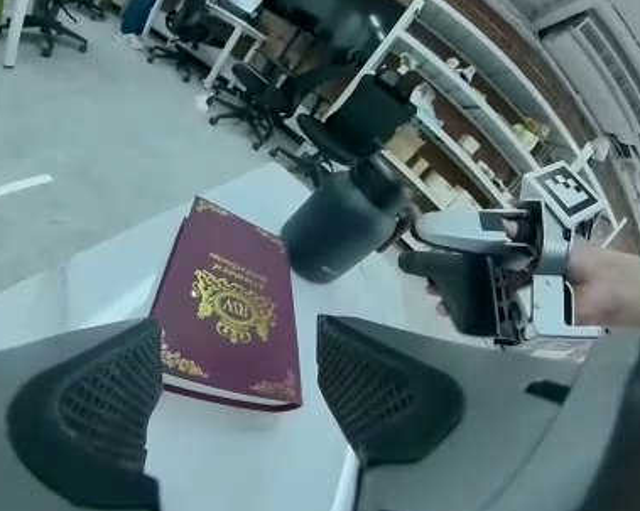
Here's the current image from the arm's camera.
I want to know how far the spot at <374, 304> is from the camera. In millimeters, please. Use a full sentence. The depth of the spot at <374, 304> is 587 millimeters.
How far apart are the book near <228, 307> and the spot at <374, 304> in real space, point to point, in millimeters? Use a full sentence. Taking depth into account, the book near <228, 307> and the spot at <374, 304> are 398 millimeters apart.
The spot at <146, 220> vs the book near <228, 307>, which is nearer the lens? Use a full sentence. Weighing the spot at <146, 220> against the book near <228, 307> for camera distance, the nearer is the book near <228, 307>.
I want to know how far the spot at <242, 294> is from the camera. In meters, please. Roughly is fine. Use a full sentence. The range from the camera to the spot at <242, 294> is 0.27 meters.
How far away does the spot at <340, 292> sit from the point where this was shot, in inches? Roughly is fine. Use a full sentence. The estimated depth of the spot at <340, 292> from the camera is 20 inches.
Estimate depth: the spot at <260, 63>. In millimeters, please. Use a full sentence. The spot at <260, 63> is at a depth of 2275 millimeters.
